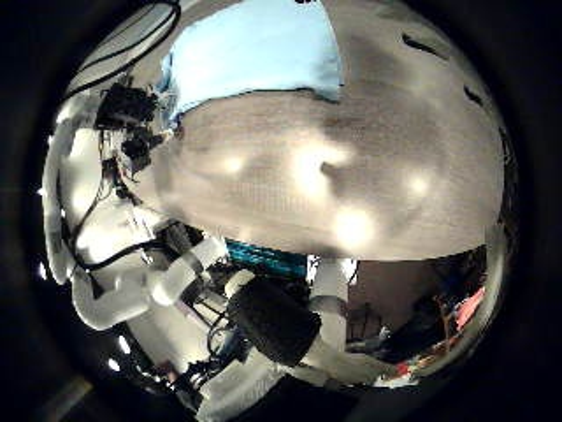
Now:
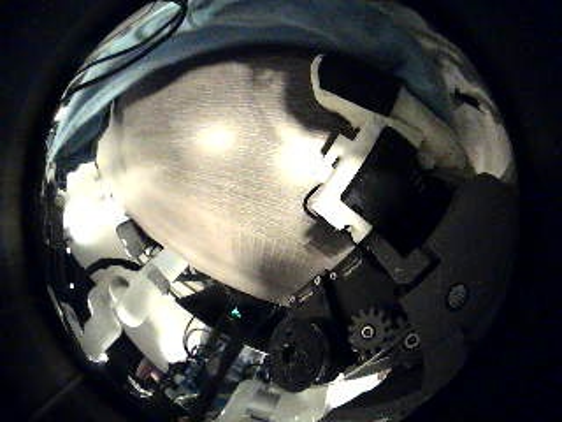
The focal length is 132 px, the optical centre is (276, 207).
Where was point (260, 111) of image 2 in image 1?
[268, 135]
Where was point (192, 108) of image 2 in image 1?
[239, 135]
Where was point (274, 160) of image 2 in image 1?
[275, 151]
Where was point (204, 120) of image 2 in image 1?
[246, 140]
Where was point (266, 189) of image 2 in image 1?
[273, 163]
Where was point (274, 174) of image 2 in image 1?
[276, 156]
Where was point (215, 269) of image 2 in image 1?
[247, 231]
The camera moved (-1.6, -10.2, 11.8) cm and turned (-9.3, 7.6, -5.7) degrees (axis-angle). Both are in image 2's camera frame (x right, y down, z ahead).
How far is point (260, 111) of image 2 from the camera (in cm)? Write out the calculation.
In image 1: (268, 135)
Lens distortion: too large to triangulate
Estimated depth ≈ 6.8 cm
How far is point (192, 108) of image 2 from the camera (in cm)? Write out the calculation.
In image 1: (239, 135)
Lens distortion: too large to triangulate
Estimated depth ≈ 7.7 cm
